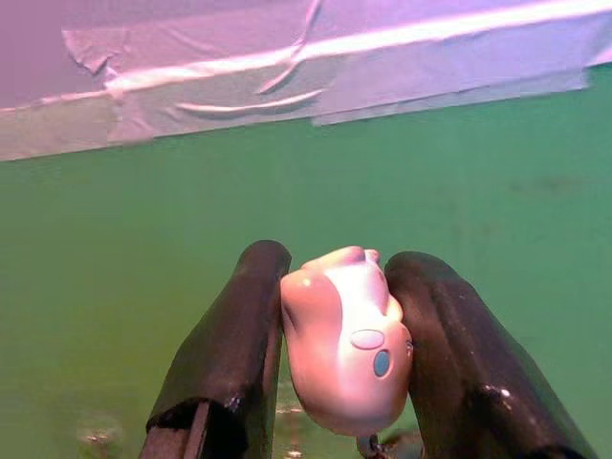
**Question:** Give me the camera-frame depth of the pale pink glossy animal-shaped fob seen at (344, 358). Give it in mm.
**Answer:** Its depth is about 70 mm.

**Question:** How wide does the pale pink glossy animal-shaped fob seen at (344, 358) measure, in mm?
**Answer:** I'd put it at 24 mm.

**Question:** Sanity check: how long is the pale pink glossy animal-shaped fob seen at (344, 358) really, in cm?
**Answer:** I'd put the pale pink glossy animal-shaped fob seen at (344, 358) at 3.6 cm.

